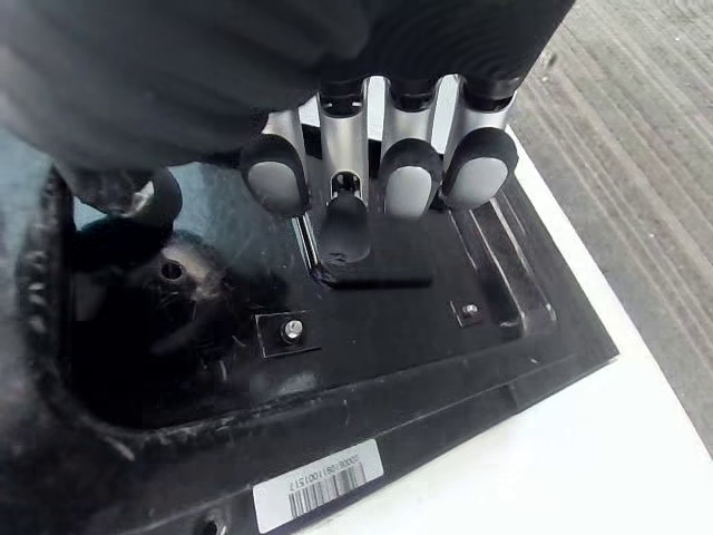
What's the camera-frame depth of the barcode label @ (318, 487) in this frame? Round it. Approximately 11 cm
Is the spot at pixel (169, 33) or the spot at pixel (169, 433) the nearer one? The spot at pixel (169, 33)
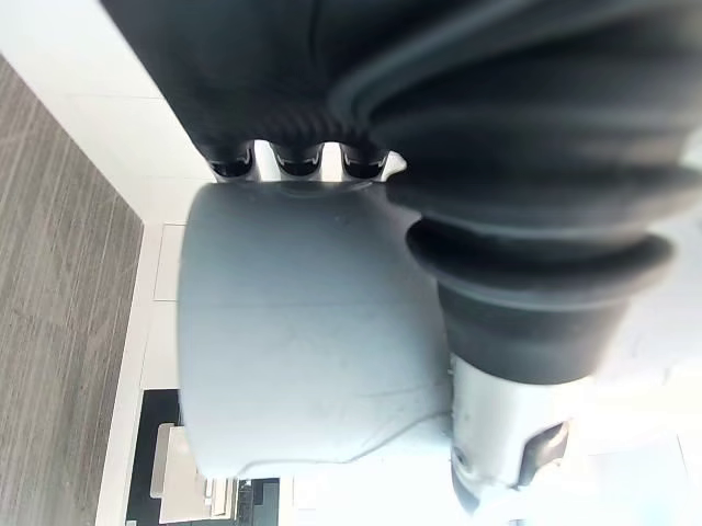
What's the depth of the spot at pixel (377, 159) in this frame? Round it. Approximately 11 cm
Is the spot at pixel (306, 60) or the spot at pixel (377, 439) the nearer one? The spot at pixel (306, 60)
